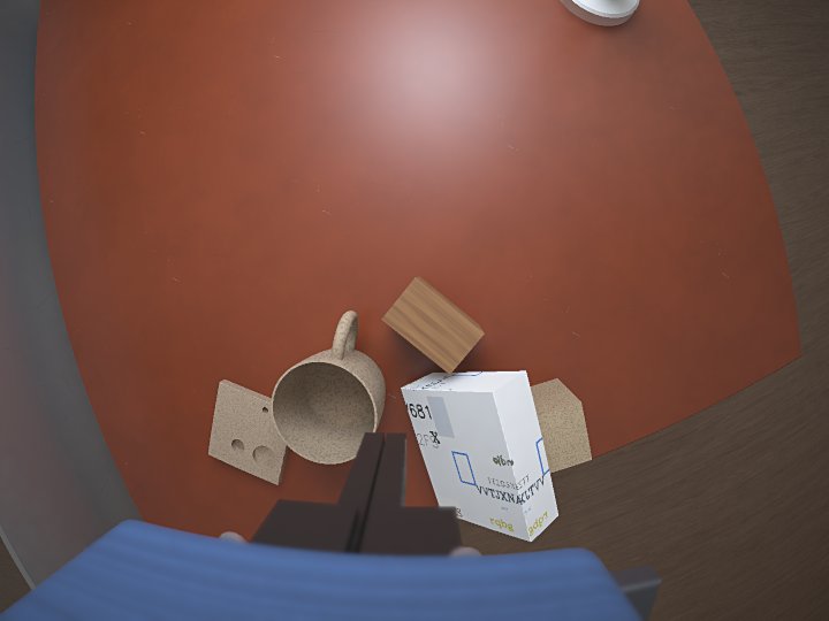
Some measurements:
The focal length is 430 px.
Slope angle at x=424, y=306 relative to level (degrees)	0 deg
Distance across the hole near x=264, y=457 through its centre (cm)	3 cm
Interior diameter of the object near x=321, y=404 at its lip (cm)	8 cm
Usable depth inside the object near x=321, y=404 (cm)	7 cm
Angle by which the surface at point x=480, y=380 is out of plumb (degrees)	0 deg
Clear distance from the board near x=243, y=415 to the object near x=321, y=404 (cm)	1 cm
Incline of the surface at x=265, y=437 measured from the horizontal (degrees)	0 deg
